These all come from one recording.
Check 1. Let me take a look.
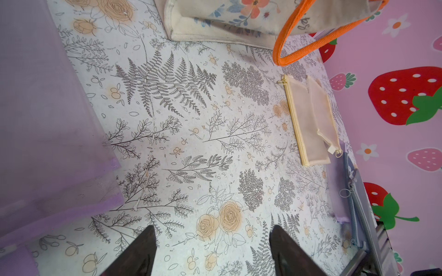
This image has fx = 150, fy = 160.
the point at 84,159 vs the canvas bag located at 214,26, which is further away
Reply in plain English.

Farther: the canvas bag located at 214,26

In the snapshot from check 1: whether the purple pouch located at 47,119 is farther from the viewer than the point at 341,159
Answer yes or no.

no

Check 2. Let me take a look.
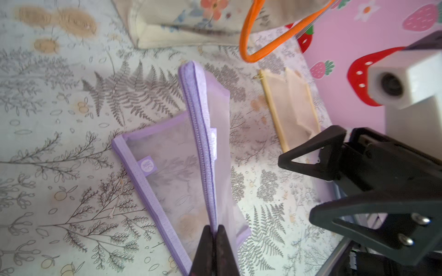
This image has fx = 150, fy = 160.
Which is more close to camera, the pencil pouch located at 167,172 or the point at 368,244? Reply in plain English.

The closer one is the point at 368,244.

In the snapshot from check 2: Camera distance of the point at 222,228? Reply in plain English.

About 91 mm.

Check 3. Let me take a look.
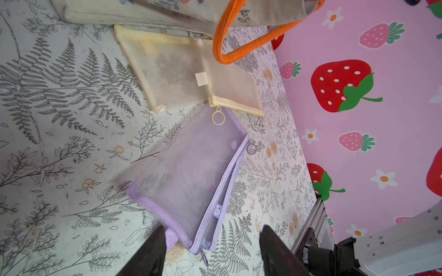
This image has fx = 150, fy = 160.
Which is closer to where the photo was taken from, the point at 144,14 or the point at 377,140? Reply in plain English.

The point at 144,14 is the nearer one.

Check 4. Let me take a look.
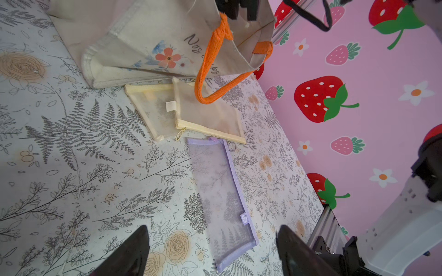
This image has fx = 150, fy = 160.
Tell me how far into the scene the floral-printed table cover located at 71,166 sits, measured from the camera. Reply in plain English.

It's roughly 197 mm from the lens.

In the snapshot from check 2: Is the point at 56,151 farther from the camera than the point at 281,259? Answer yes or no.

no

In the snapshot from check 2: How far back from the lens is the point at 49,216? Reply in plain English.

Roughly 148 mm.

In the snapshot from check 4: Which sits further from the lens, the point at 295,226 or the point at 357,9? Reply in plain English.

The point at 357,9, it's more distant.

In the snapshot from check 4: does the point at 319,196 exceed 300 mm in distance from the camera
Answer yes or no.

yes

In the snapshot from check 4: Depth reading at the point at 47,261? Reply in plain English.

It's 155 mm away.

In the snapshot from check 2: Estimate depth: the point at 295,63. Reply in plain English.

Close to 567 mm.

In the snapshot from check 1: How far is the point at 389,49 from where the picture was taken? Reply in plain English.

About 522 mm.

